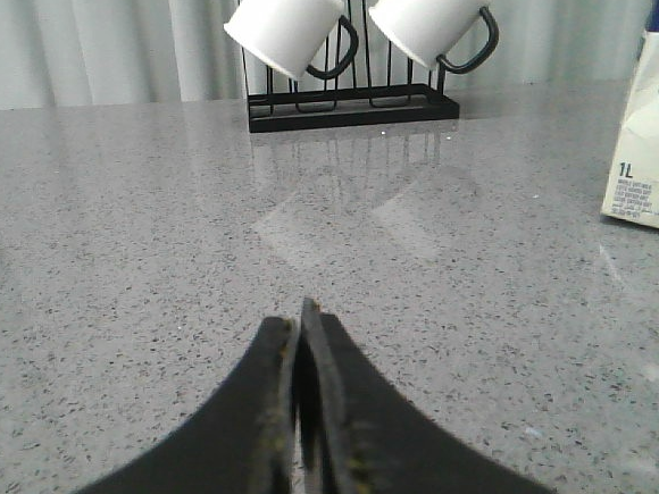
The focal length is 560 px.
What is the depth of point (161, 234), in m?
0.366
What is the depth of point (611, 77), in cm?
75.9
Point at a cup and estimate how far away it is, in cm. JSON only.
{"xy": [425, 13], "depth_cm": 52.0}
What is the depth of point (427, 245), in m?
0.333
